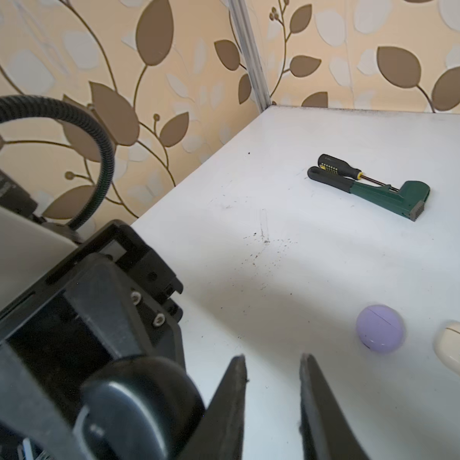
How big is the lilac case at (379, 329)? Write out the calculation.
Actual span ≈ 5.4 cm
Endpoints: (364, 345), (397, 312)
Apparent span = sqrt((397 - 364)^2 + (345 - 312)^2) = 47 px
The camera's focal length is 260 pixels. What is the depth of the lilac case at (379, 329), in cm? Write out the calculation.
Depth = focal length * actual span / apparent span = 260 * 5.4 / 47 = 29.9 cm
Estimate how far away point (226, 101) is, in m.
0.797
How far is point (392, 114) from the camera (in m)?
0.608
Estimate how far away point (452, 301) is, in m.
0.300
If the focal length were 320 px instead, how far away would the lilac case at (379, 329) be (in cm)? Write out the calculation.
Depth = focal length * actual span / apparent span = 320 * 5.4 / 47 = 36.8 cm
